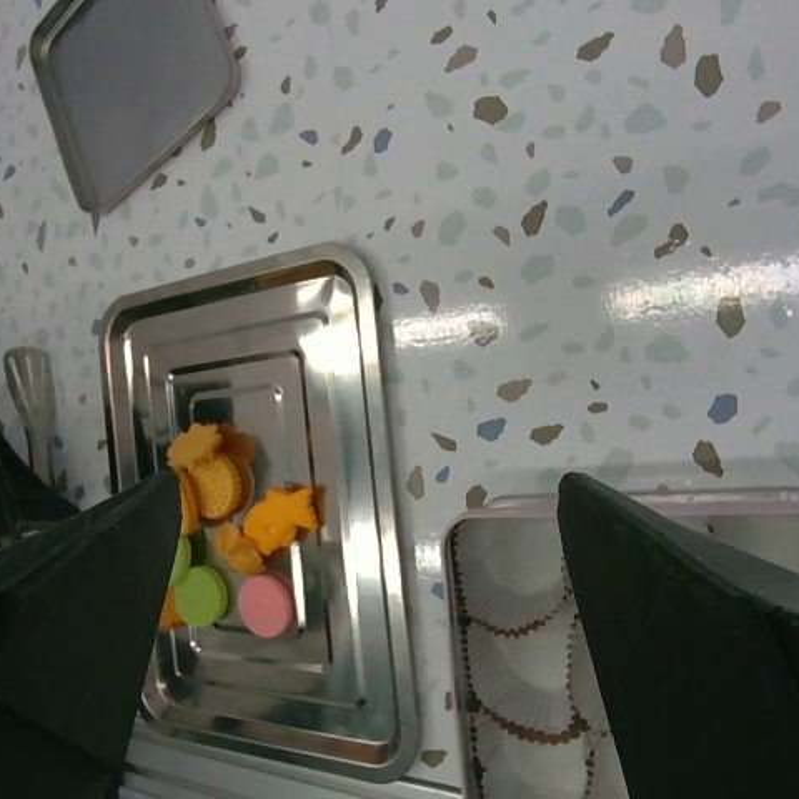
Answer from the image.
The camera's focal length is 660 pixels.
To drag a selection box from the center of the orange cookie at (218, 481) to the center of the pink cookie at (267, 603) in top-origin pixel coordinates, would the y displacement be negative or positive?
Positive

A hand reaching in from which edge of the photo is less likely to knock the orange cookie at (218, 481), left or right?
Right

Hit the pink cookie at (267, 603) from its right side, as seen in the image: would it move toward the picture's middle?
No

To turn away from the pink cookie at (267, 603), should the wrist camera pan right or left?
Right

